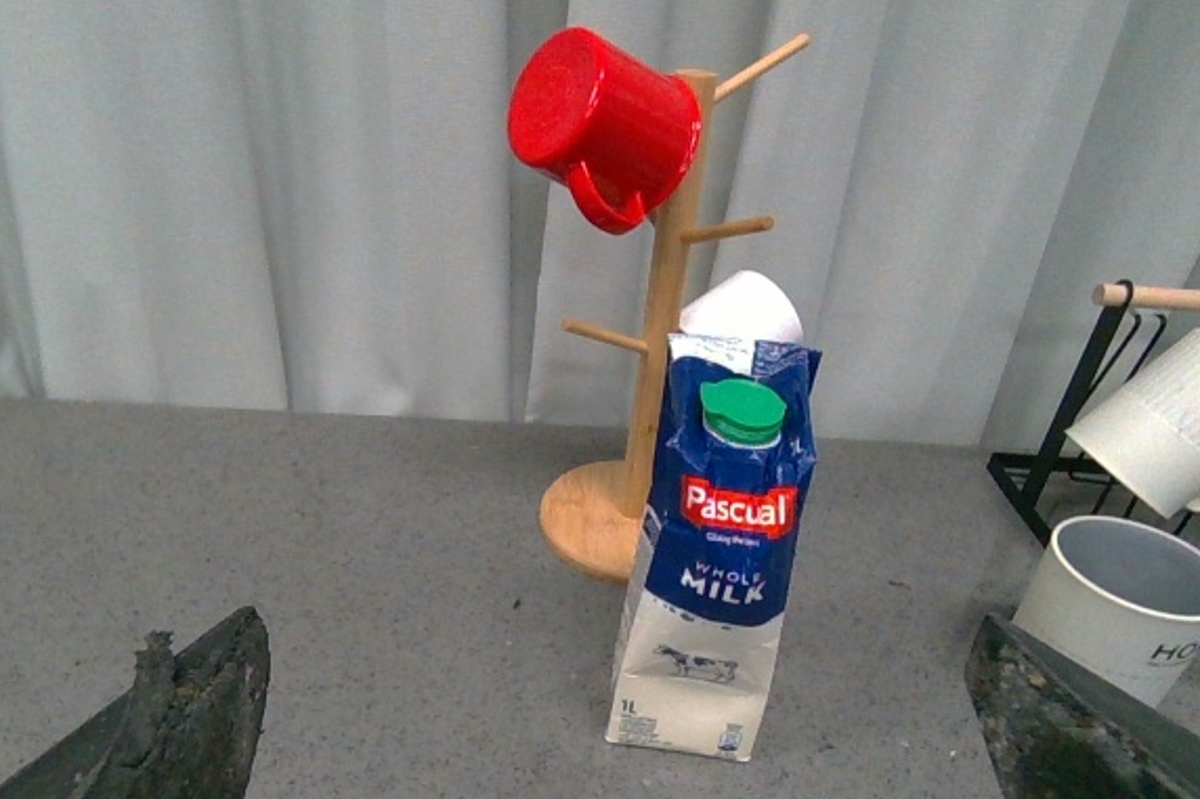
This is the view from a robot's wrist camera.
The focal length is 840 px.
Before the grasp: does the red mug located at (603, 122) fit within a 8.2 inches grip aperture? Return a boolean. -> true
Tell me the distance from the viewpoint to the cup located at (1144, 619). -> approximately 15.5 inches
